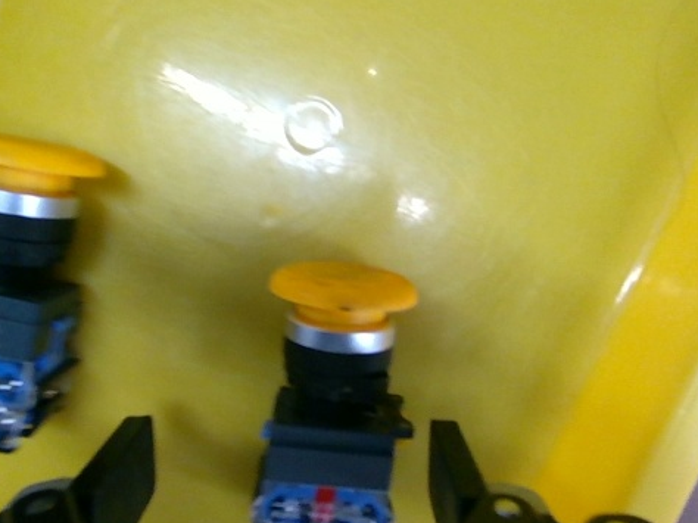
From the end effector fingertips to the yellow-capped button at pixel 327,432 it is 0.025m.
